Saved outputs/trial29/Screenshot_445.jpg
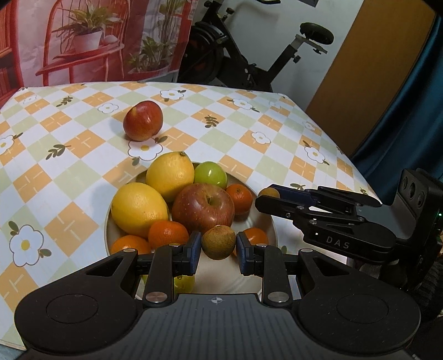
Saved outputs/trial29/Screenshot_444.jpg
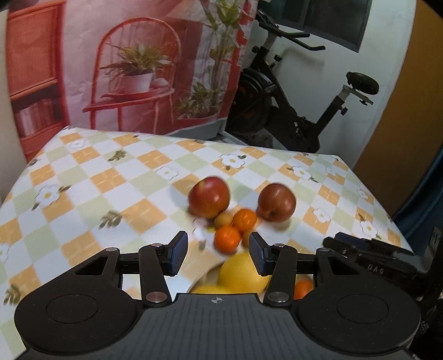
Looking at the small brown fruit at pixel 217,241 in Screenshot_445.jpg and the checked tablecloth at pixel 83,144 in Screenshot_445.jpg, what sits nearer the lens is the small brown fruit.
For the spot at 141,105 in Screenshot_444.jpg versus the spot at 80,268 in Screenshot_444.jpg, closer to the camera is the spot at 80,268 in Screenshot_444.jpg.
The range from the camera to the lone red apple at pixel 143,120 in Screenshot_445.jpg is eleven inches.
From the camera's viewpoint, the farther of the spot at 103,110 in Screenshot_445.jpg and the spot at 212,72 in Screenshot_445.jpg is the spot at 212,72 in Screenshot_445.jpg.
